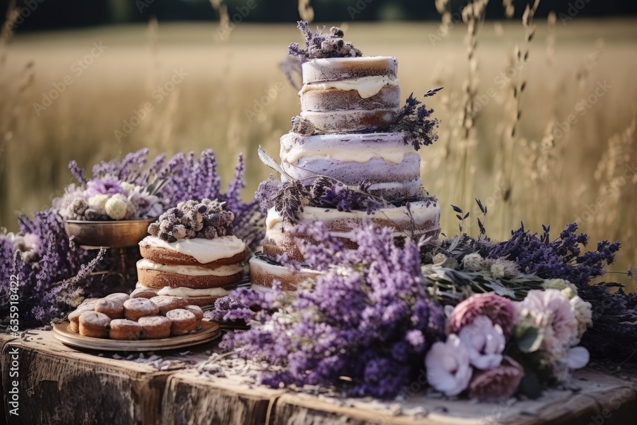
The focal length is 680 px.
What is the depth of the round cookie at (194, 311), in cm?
293.2
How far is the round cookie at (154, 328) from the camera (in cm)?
279.1
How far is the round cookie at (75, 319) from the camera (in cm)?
289.3
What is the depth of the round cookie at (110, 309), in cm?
287.5
